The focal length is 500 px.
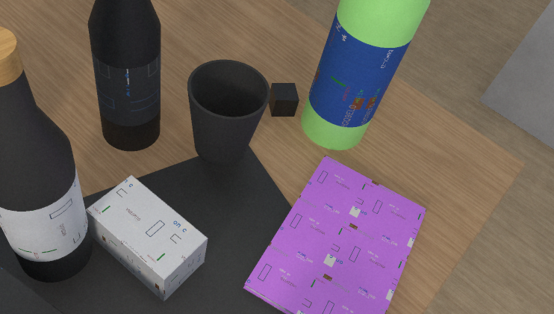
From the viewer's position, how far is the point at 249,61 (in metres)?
0.627

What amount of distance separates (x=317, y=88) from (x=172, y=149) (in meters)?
0.166

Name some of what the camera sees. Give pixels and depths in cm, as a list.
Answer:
- cup (226, 99): 52.1 cm
- block (283, 99): 55.7 cm
- box (147, 236): 40.3 cm
- bottle (22, 159): 29.5 cm

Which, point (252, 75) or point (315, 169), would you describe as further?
point (315, 169)

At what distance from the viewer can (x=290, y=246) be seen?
46.5cm

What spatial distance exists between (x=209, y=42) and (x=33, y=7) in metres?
0.222

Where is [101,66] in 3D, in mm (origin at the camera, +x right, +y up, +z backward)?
(-152, 78, -425)

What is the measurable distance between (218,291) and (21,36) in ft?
1.278

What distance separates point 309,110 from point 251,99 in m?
0.075

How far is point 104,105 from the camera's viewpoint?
0.464 meters

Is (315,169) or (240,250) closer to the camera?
(240,250)

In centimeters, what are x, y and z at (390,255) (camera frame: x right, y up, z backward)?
(11.0, -9.5, -48.0)

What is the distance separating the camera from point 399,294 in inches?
18.46

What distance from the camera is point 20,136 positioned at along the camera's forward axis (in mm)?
288

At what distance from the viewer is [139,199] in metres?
0.422

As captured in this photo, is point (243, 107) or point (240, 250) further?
point (243, 107)

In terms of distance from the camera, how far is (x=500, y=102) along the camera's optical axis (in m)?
1.836

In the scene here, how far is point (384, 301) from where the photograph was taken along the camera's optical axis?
1.474ft
